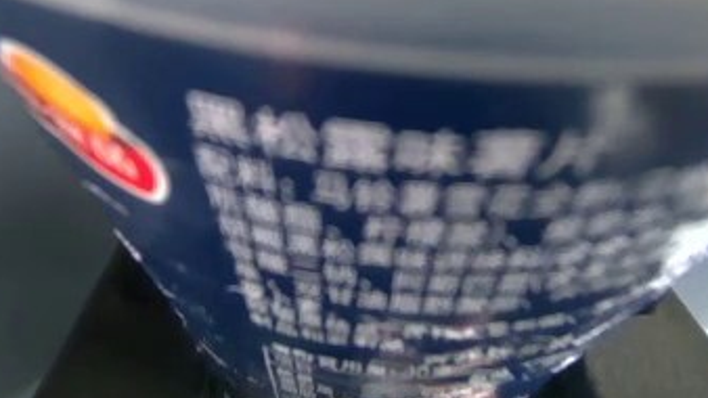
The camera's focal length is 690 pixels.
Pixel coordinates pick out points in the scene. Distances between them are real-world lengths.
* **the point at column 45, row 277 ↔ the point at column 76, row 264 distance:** 0.4 inches
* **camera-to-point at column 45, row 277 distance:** 9.3 inches
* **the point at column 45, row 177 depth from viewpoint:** 10.0 inches
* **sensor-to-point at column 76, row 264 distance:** 9.4 inches
